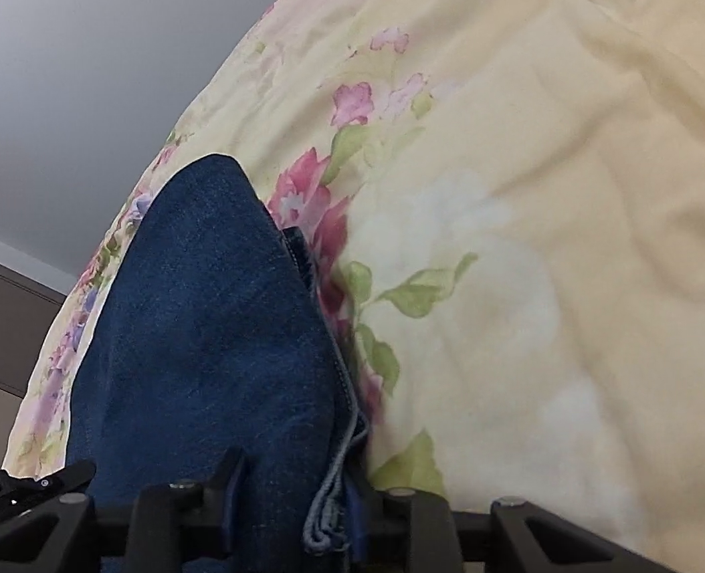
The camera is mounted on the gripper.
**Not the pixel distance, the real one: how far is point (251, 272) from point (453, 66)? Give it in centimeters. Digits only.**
12.2

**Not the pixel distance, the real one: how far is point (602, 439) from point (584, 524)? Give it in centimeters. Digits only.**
1.8

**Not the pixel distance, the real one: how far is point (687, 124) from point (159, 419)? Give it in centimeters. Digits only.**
20.6

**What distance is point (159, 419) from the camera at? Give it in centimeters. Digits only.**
18.3

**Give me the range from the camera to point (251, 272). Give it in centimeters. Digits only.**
18.2

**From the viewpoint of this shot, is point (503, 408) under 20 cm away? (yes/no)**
yes

